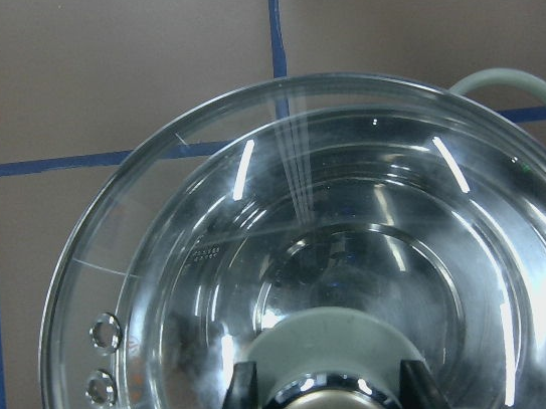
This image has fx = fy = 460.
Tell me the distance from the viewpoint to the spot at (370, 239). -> 8.8 inches.
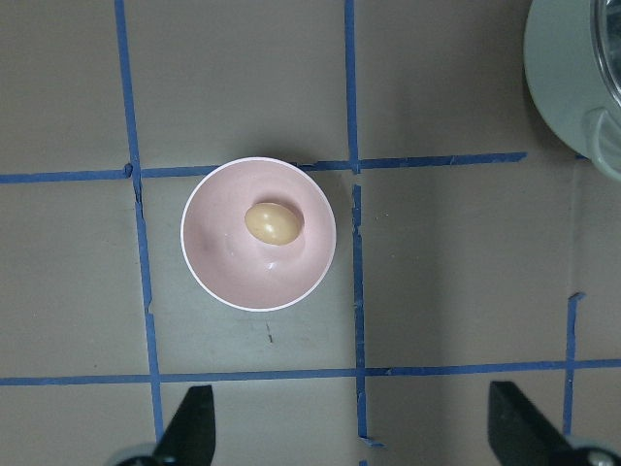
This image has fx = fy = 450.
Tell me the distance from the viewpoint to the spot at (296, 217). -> 18.5 inches.
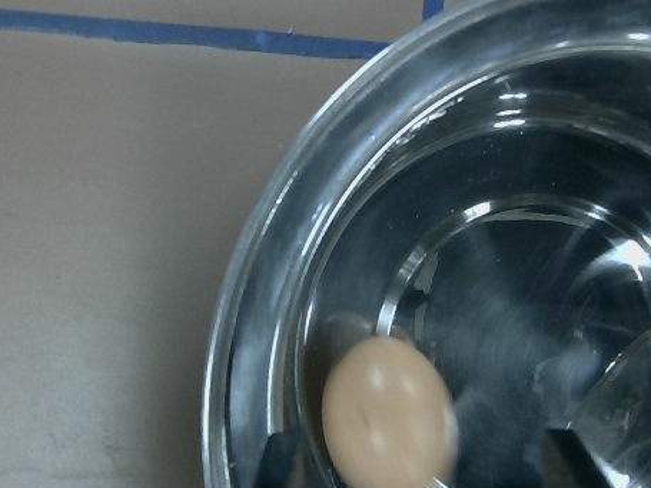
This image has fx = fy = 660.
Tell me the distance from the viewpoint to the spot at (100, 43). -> 12.6 inches.
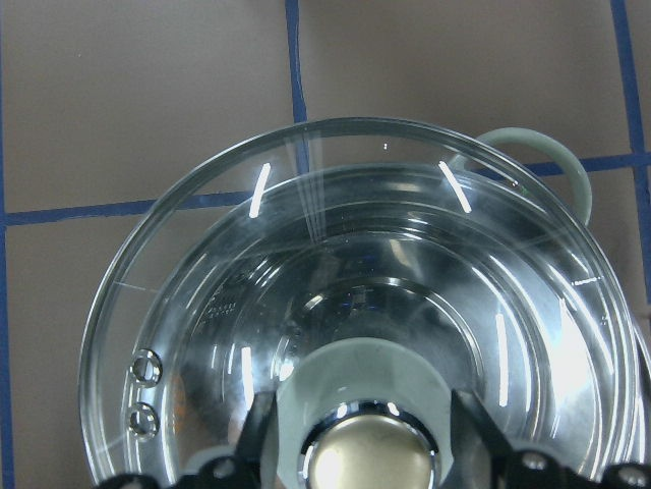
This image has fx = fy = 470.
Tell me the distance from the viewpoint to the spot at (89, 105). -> 14.4 inches.
